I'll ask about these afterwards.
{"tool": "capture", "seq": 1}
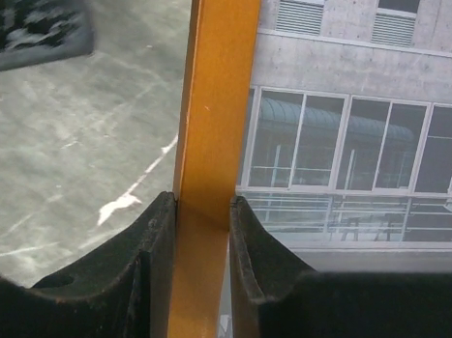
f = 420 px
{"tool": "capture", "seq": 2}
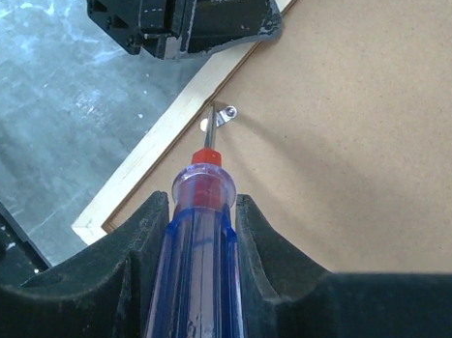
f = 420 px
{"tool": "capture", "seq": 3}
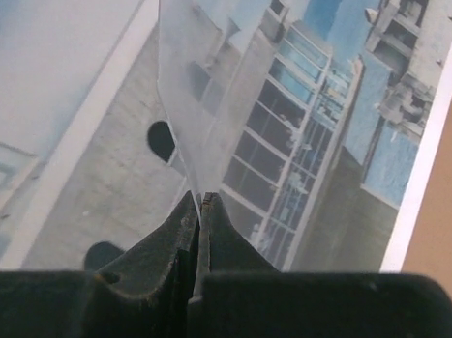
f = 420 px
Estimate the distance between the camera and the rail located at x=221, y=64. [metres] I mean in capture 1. I'd say 0.131 m.
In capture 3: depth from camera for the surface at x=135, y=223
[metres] Around 0.217 m.
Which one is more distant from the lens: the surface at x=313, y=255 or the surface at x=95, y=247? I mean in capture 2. Looks like the surface at x=313, y=255.
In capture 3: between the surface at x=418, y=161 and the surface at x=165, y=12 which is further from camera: Probably the surface at x=418, y=161.
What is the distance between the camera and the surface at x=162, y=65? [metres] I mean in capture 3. Approximately 0.237 m.
